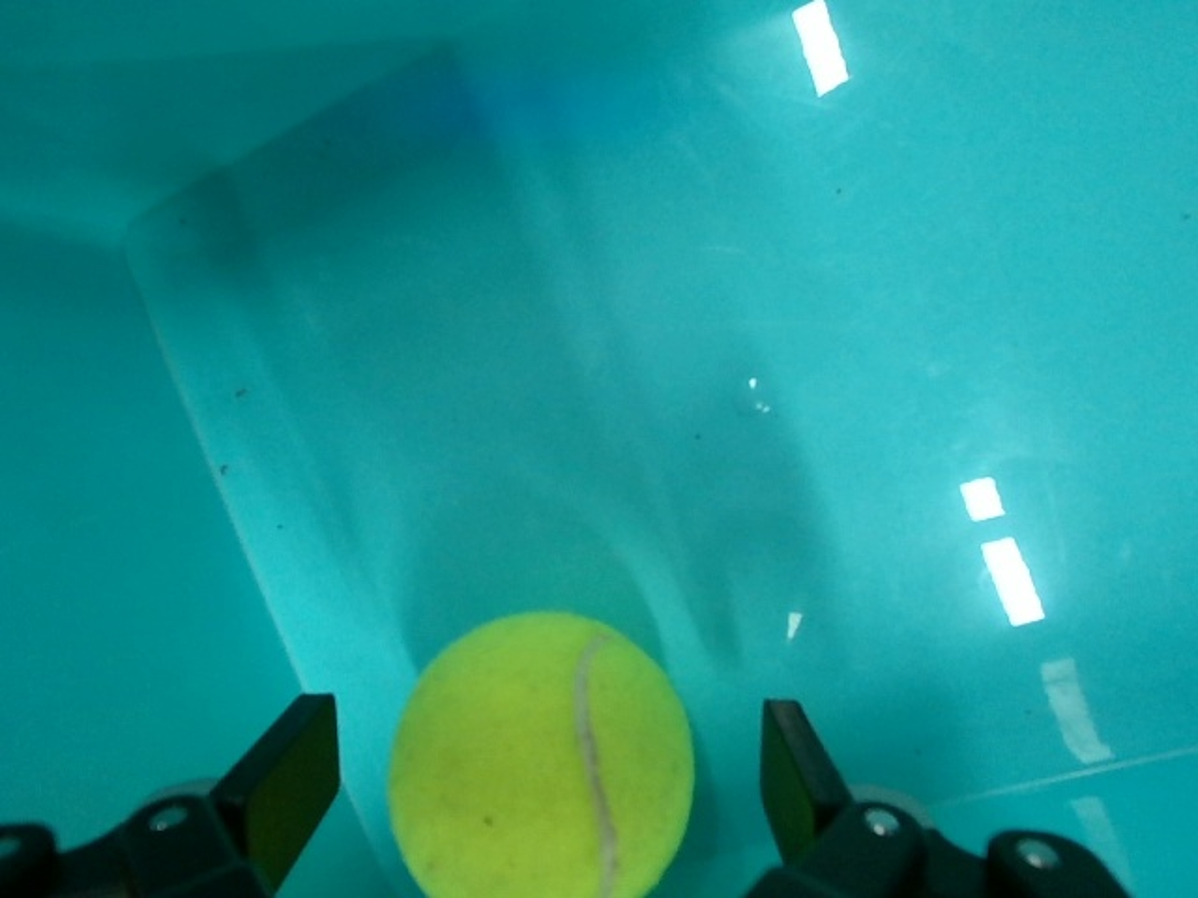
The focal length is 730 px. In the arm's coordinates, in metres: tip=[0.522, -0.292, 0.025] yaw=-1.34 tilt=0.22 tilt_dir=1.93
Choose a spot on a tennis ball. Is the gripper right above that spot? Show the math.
Tennis ball: at (543, 758)
Spot straight below the gripper: (555, 715)
Gap right in the picture ≈ 0.005 m
Gap up in the picture ≈ 0.004 m
Picture right, in the arm's axes = (cos(yaw), sin(yaw)) = (cos(-1.34), sin(-1.34)) = (0.229, -0.973)
Picture up, in the arm's axes = (-sin(yaw), cos(yaw)) = (0.973, 0.229)
Move = gap right * picture right + gap up * picture up = 0.005 * (0.229, -0.973) + 0.004 * (0.973, 0.229) = (0.005, -0.004) m
New position = tip + move = (0.522, -0.292) + (0.005, -0.004) = (0.527, -0.296) m
Distance to move = sqrt(0.005^2 + (-0.004)^2) = 0.006 m
Lined up (within 0.02 m)? 0.006 < 0.02, so yes
